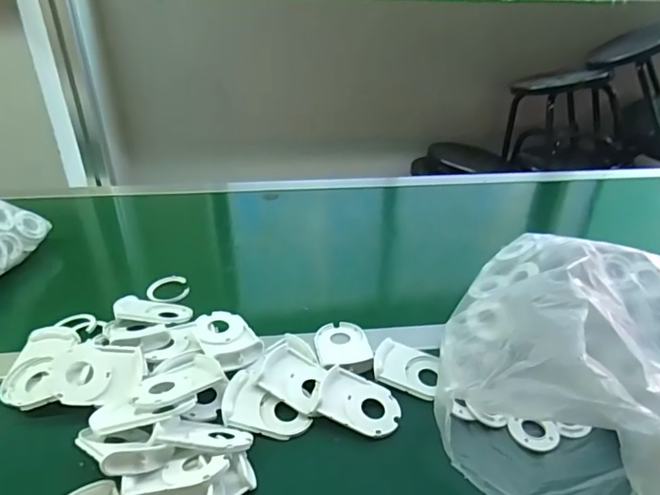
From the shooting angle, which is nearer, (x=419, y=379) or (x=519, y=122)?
(x=419, y=379)

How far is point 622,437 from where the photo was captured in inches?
15.52

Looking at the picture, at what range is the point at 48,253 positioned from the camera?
749mm

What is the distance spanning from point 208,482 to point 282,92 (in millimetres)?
1896

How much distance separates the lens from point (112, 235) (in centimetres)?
100.4

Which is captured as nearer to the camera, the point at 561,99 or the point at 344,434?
the point at 344,434

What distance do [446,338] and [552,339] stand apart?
0.11 m

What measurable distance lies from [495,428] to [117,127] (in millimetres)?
1754

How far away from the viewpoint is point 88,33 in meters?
1.57

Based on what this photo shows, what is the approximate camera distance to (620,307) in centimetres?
46.5

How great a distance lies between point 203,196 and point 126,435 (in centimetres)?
180.4

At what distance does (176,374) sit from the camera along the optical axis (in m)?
0.49

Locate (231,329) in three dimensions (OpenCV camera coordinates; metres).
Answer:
(-0.109, 0.092, 0.546)

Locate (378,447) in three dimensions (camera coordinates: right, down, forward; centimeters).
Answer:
(4.3, 17.9, 43.4)

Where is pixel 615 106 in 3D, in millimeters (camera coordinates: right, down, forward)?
(1033, -510, 1735)

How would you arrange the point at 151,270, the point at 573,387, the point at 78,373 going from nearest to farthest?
1. the point at 573,387
2. the point at 78,373
3. the point at 151,270

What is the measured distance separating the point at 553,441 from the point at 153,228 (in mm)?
2048

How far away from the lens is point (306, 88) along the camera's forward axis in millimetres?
2087

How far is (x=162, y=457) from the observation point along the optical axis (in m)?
0.40

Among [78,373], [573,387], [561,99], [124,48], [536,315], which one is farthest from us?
[561,99]

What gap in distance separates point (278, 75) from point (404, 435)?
1.84 m

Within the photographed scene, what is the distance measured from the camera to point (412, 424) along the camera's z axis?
0.45 m

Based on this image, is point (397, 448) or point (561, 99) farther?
point (561, 99)
